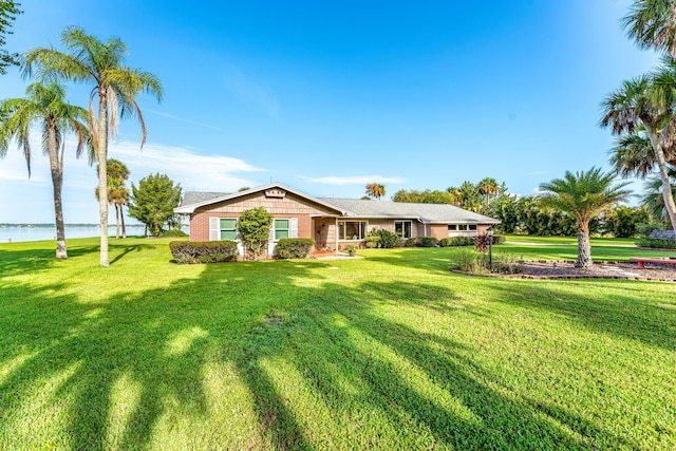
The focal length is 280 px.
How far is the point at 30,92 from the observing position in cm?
1390

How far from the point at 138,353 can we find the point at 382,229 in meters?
19.8

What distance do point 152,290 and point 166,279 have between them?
5.85 feet

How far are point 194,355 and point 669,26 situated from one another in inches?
564

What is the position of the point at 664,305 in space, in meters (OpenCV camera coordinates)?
(6.72, 1.65, 5.82)

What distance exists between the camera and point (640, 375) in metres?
3.21

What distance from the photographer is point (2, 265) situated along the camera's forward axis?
39.2 feet

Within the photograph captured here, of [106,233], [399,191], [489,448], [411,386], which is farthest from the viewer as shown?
[399,191]

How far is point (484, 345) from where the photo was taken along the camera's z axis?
4027 mm

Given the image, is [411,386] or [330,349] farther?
[330,349]

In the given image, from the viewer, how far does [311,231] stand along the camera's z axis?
56.2 ft

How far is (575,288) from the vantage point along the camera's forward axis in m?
7.40

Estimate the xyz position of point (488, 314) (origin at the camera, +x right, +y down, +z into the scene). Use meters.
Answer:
(2.90, 1.71, 5.45)

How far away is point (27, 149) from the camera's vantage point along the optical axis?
48.5 ft

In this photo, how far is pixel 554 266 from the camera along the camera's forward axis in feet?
38.6

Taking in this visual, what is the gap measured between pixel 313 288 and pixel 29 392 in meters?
5.51

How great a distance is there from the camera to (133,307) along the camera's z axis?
238 inches

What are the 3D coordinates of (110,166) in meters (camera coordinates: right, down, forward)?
(-30.14, -7.83, 37.47)

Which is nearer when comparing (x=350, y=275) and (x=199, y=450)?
(x=199, y=450)

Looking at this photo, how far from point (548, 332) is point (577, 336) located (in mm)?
353

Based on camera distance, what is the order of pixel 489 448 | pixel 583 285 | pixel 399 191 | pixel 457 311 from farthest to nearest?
pixel 399 191 → pixel 583 285 → pixel 457 311 → pixel 489 448

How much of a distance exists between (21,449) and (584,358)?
589 cm

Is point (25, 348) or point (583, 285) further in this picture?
point (583, 285)
